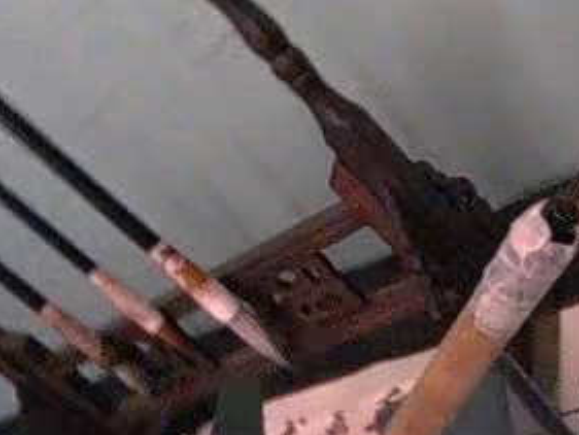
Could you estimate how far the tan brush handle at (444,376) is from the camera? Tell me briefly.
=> The camera is separated from the tan brush handle at (444,376) by 202 mm.
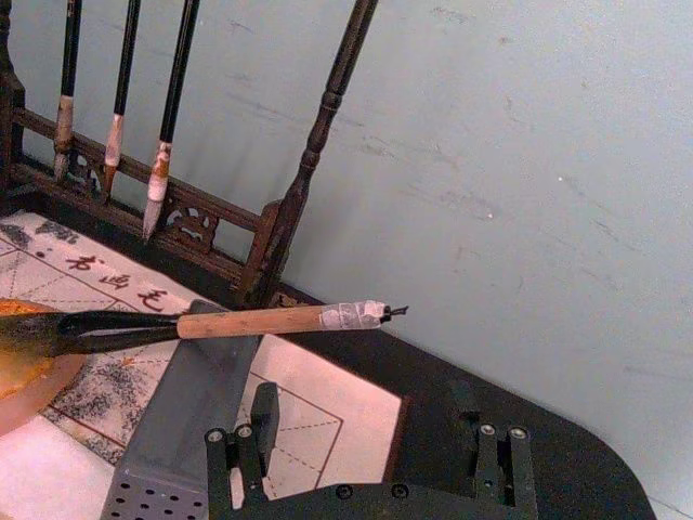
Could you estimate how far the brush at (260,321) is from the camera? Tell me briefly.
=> The camera is separated from the brush at (260,321) by 224 mm.
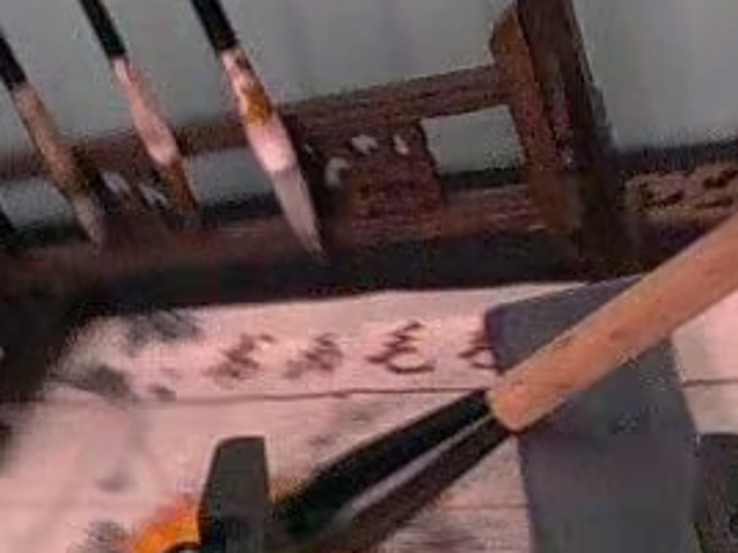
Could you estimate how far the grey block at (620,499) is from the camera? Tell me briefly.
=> The camera is separated from the grey block at (620,499) by 247 mm.
